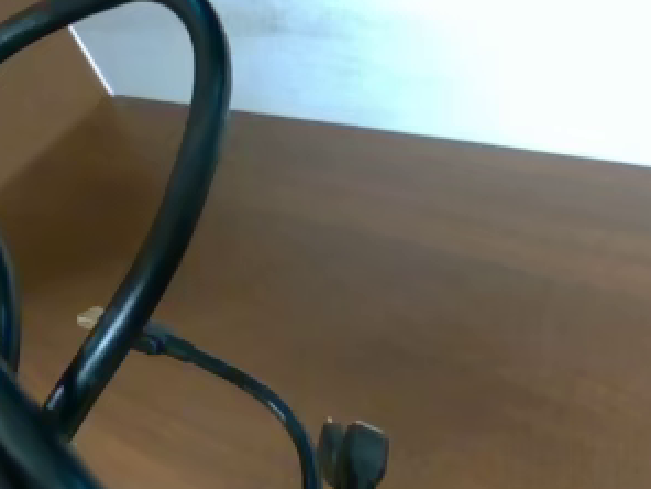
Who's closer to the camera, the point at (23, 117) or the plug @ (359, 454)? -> plug @ (359, 454)
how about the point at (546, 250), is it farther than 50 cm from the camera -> yes
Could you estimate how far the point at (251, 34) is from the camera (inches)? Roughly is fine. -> 33
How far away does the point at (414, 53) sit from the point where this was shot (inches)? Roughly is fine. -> 28
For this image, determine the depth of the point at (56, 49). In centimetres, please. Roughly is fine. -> 105
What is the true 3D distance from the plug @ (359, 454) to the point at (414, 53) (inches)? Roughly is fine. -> 21
